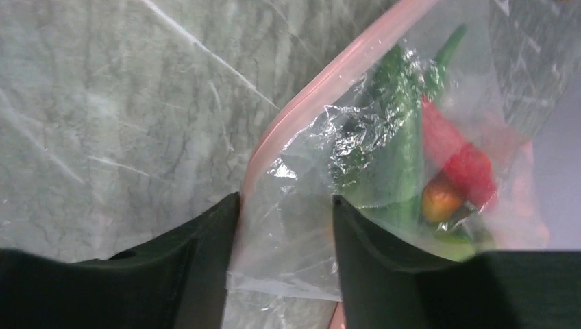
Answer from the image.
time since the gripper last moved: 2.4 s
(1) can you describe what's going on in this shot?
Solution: two dark gripper fingers reach in from the bottom edge over a clear bag with a pinkish edge. inside the bag are some green, red and orange items that look like vegetables. it's all resting on a scuffed grey surface.
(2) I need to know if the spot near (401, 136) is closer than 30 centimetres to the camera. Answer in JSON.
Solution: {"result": true}
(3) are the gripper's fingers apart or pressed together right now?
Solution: they're apart, with a gap between the two fingers.
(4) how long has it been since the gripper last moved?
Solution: it's been 2.4 s since the gripper last moved.
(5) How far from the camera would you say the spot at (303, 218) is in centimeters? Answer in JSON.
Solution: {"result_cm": 14.8}
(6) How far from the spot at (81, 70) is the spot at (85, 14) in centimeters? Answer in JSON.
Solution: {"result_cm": 2.3}
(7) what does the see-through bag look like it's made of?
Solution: thin clear plastic
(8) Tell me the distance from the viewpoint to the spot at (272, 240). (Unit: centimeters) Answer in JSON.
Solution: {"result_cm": 14.3}
